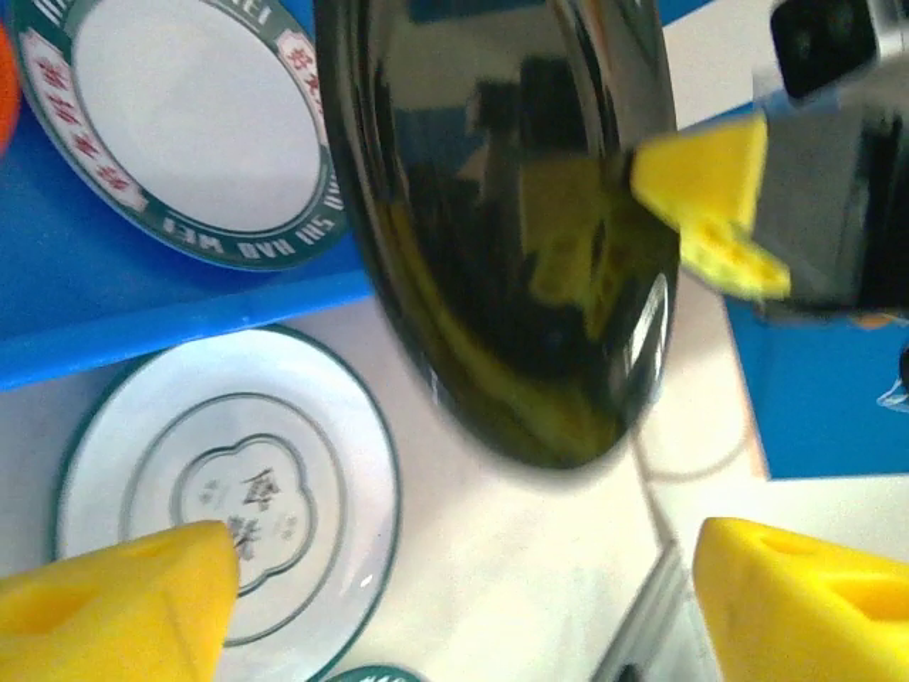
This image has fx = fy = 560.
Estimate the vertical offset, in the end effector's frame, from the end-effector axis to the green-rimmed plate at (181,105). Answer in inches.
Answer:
2.3 up
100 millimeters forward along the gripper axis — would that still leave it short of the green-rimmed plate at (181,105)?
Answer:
Yes
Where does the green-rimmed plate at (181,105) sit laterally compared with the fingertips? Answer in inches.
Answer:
5.6 left
